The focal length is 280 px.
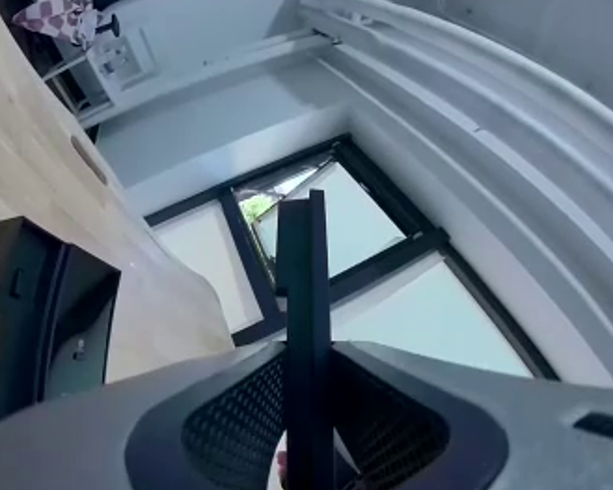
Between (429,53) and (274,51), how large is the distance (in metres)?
1.11

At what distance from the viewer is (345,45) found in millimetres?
1811

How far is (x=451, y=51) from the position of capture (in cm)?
96.4

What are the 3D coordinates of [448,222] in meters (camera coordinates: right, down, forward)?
(0.690, -0.097, 1.284)

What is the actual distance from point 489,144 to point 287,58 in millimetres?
1710

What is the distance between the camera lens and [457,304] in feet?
4.11

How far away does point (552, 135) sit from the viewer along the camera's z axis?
2.617 ft

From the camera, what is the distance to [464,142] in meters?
1.23

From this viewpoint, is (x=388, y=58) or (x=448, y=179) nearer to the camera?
(x=448, y=179)

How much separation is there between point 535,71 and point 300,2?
2.08m

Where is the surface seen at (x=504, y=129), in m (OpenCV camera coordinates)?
(0.799, -0.446, 0.931)

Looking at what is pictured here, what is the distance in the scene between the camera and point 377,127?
4.755 ft

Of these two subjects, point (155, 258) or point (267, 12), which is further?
point (267, 12)

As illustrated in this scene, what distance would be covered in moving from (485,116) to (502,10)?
1540 millimetres

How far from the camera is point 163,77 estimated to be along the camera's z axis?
1.70 metres

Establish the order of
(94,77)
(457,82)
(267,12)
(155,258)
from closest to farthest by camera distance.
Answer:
(155,258)
(457,82)
(94,77)
(267,12)

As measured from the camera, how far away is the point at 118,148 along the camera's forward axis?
1675mm

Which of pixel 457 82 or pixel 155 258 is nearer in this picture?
pixel 155 258

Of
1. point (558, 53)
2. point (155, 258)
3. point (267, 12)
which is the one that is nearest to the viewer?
point (155, 258)

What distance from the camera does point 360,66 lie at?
1658 millimetres

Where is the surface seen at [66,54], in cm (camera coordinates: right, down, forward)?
(-169.8, -125.5, 133.9)

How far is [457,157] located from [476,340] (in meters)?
0.89

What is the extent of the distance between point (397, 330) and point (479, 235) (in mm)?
560
